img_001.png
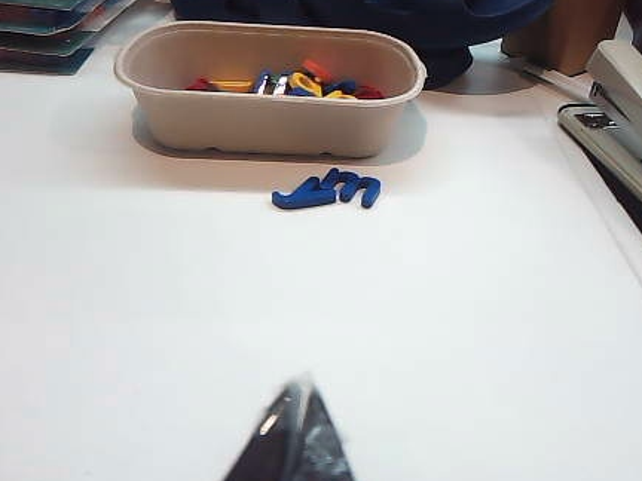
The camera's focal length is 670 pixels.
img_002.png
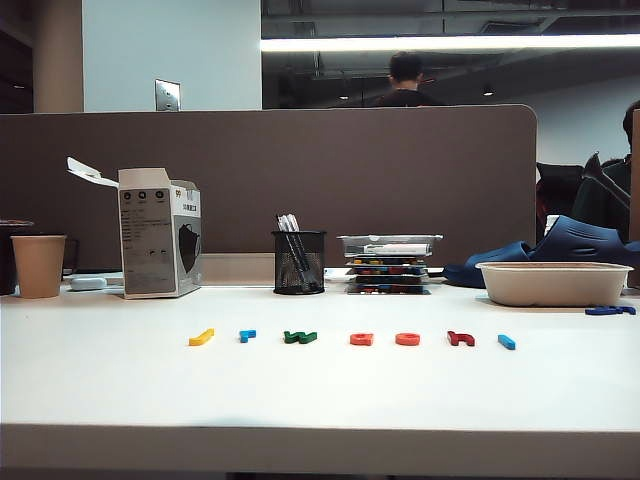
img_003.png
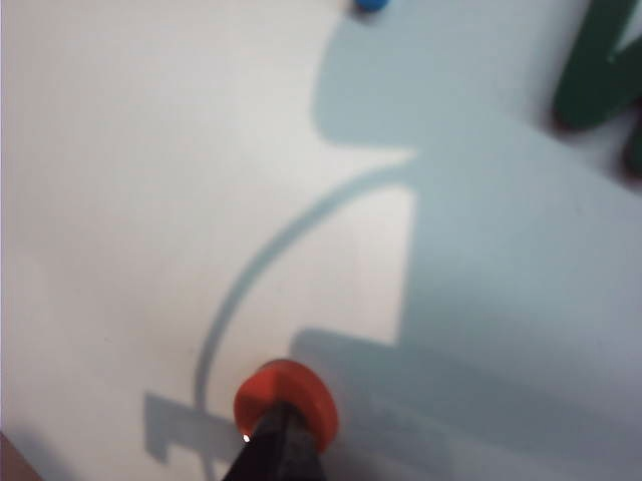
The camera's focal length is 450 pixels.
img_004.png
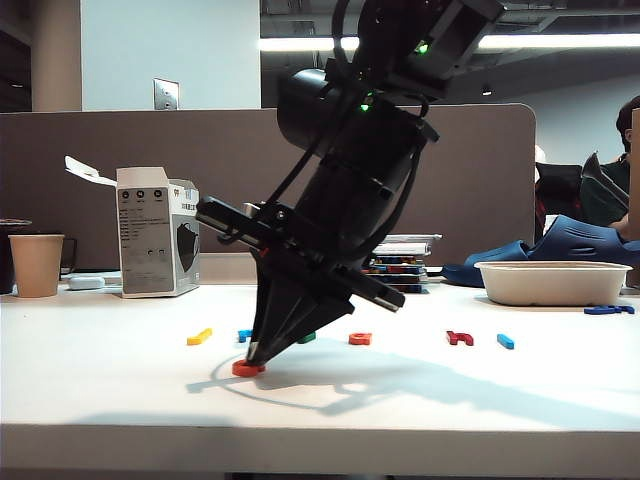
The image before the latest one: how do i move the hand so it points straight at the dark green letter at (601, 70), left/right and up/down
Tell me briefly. Move the gripper 1.9 inches to the right and 2.7 inches up.
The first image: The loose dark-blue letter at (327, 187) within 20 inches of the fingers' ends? yes
